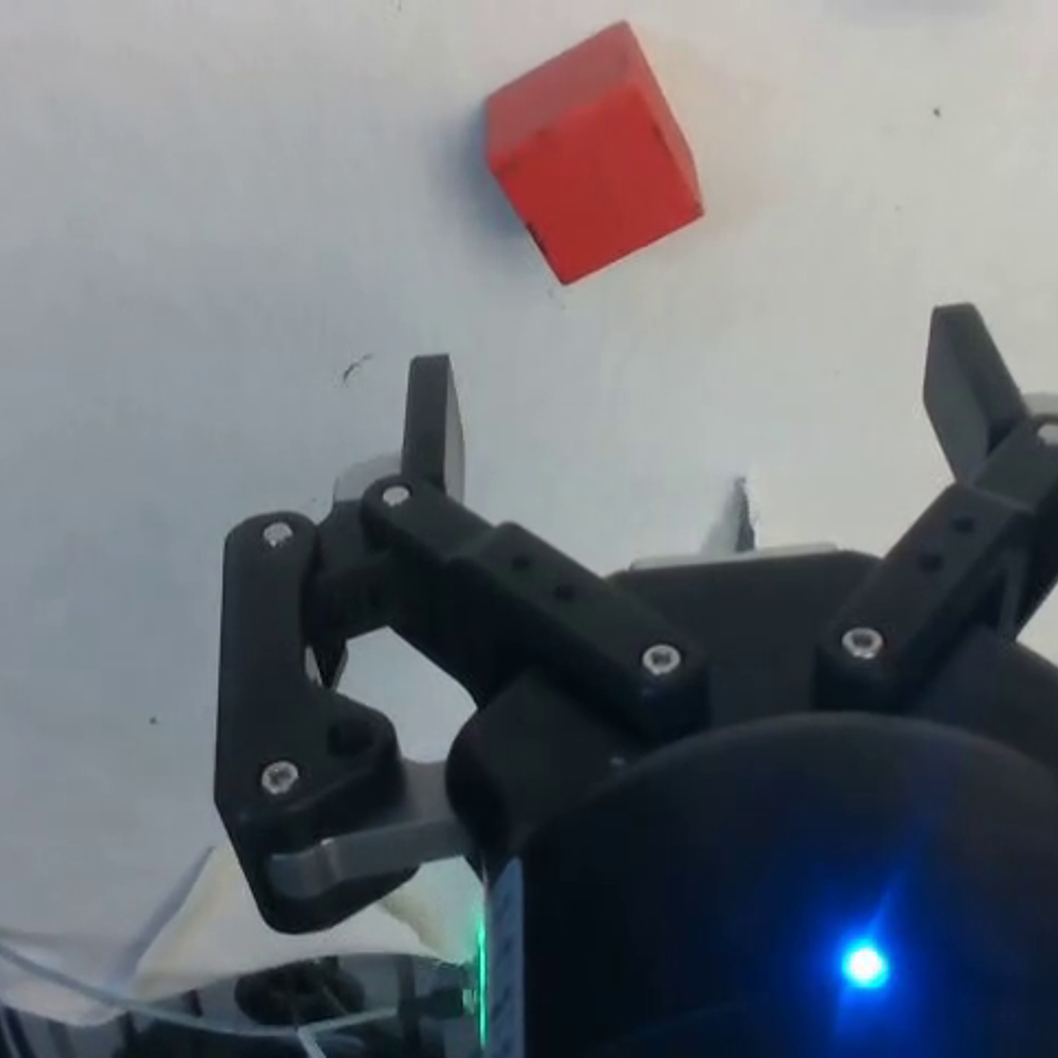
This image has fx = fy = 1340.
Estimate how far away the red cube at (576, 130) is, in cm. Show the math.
Real size: about 6.5 cm
Edges: (543, 64), (636, 249)
Size in the image = sqrt((636 - 543)^2 + (249 - 64)^2) = 207 px
Depth = focal length * real size / size in the image = 1340 * 6.5 / 207 = 42.1 cm
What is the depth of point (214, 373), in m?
0.497
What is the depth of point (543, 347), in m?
0.489
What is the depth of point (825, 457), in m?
0.519
